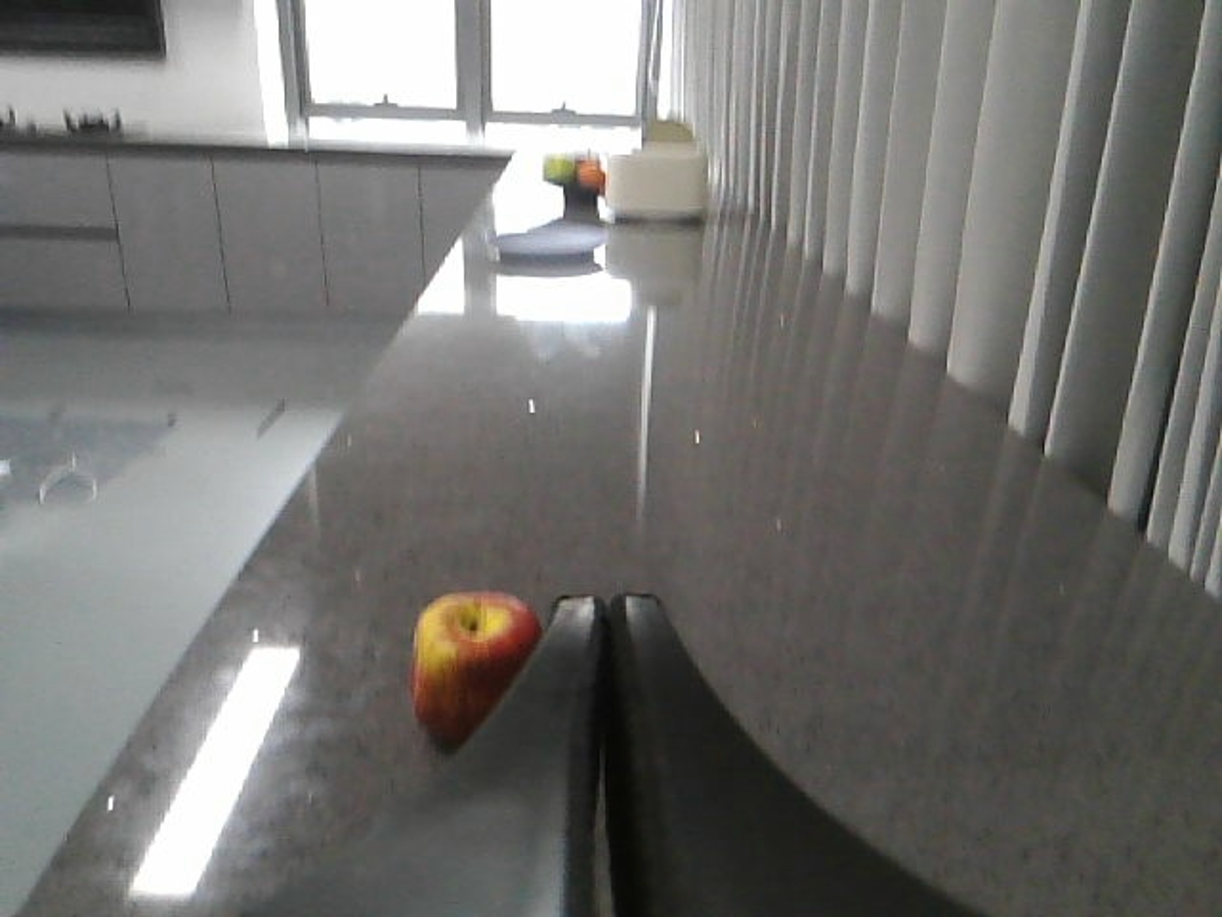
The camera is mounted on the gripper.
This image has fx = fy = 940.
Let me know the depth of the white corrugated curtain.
It's roughly 98 centimetres from the lens.

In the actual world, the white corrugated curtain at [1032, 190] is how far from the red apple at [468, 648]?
approx 81 centimetres

